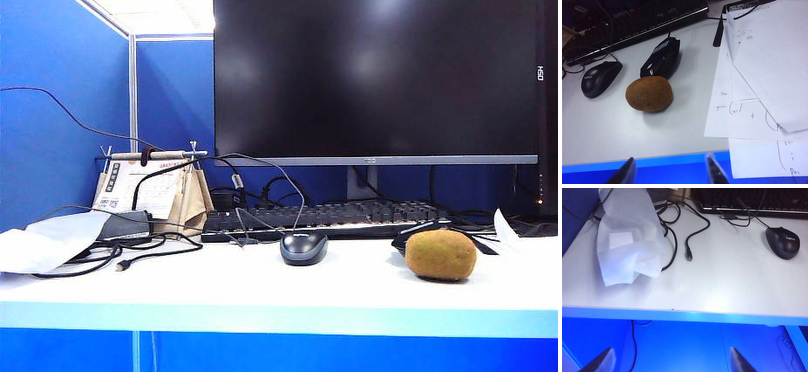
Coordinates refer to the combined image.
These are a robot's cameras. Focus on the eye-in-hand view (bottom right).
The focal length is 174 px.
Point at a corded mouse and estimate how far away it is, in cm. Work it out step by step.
Pixel: (782, 243)
Opposite edges: (775, 254), (787, 230)
Size in the image = √((787 - 775)² + (254 - 230)²) = 27 px
Actual size ≈ 6.0 cm
Depth = focal length × actual size / size in the image = 174 × 6.0 / 27 = 38.7 cm
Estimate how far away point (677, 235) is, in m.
0.365
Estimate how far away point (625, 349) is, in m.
0.923
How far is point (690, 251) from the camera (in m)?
0.325
